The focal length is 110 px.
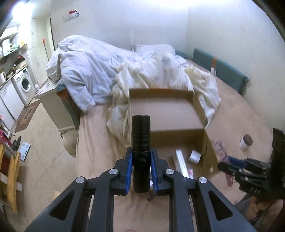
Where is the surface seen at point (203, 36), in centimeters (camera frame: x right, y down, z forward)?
(89.4, -120.3, 101.5)

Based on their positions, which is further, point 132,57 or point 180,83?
point 132,57

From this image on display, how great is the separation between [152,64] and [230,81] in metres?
1.008

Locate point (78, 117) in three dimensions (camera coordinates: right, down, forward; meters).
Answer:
(-0.342, -0.021, 0.530)

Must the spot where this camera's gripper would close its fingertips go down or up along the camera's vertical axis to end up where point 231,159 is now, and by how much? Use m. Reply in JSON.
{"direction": "down", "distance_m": 0.044}

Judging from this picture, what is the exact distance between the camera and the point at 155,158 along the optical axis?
0.317 feet

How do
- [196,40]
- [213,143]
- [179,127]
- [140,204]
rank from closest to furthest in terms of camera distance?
1. [140,204]
2. [179,127]
3. [213,143]
4. [196,40]

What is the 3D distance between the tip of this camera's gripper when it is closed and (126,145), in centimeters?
30.0

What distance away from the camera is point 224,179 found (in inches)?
11.87

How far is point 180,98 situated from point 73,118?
563 millimetres

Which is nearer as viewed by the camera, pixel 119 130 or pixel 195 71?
pixel 119 130

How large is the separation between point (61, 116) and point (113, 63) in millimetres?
610

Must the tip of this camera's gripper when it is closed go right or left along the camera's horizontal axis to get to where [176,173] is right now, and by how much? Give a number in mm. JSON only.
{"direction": "right", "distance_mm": 27}

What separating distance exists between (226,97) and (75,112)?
1.092 m

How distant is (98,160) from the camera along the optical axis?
37.5cm

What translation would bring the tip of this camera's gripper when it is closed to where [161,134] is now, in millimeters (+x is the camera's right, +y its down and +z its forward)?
(71, 11, 238)

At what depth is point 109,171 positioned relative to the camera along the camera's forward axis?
7.6cm

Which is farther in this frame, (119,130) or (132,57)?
(132,57)

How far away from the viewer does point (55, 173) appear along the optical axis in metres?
0.701

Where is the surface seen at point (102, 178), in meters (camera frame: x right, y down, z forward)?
(-0.027, 0.041, 0.068)

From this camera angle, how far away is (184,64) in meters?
0.721

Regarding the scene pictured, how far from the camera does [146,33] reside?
1.219 meters

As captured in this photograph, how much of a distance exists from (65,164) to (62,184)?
0.205m

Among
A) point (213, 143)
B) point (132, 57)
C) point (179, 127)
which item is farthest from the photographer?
point (132, 57)

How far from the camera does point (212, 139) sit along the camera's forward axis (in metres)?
0.435

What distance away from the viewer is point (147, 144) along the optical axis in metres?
0.108

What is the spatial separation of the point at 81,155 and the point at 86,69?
411 mm
